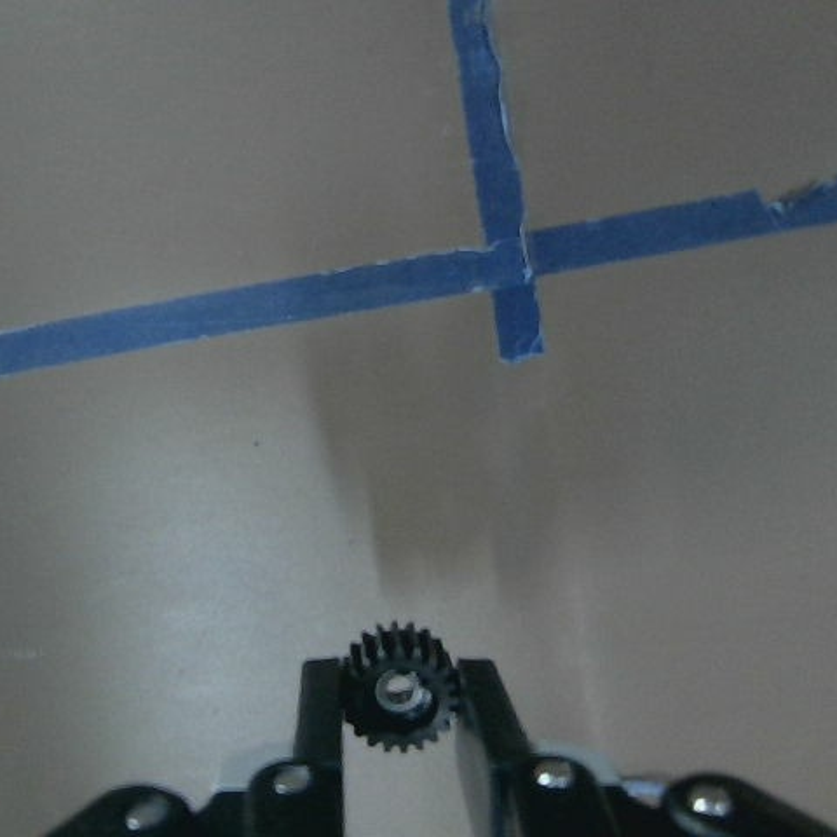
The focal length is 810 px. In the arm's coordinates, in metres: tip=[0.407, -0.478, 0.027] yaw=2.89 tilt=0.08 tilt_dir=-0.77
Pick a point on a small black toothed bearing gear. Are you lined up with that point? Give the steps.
Small black toothed bearing gear: pixel (400, 693)
Spot straight below the gripper: (398, 710)
Gap right in the image: about 0.001 m
Gap up in the image: about 0.009 m
Image right, in the arm's axes = (cos(yaw), sin(yaw)) = (cos(2.89), sin(2.89)) = (-0.969, 0.249)
Image up, in the arm's axes = (-sin(yaw), cos(yaw)) = (-0.249, -0.969)
Move = gap right * image right + gap up * image up = 0.001 * (-0.969, 0.249) + 0.009 * (-0.249, -0.969) = (-0.003, -0.008) m
Target = tip + move = (0.407, -0.478) + (-0.003, -0.008) = (0.404, -0.486) m
Length of the move = sqrt((-0.003)^2 + (-0.008)^2) = 0.009 m
Lined up (within 0.02 m)? 0.009 < 0.02, so yes
